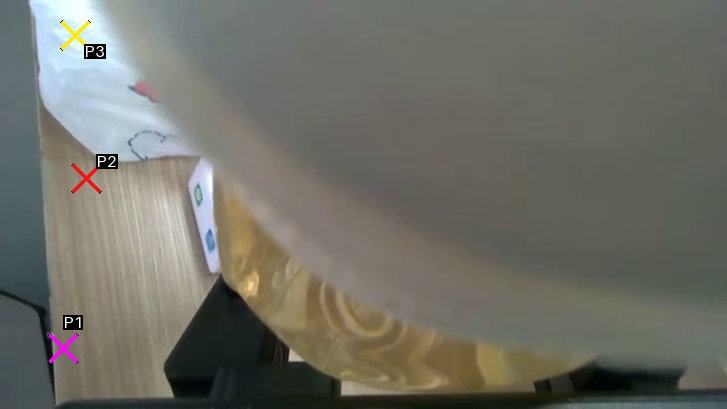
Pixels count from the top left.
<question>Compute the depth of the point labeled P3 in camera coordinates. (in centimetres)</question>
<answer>26.4</answer>
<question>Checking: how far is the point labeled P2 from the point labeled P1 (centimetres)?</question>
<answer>12.9</answer>
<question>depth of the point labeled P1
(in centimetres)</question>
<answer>23.7</answer>
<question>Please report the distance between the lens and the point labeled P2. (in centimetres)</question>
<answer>29.3</answer>
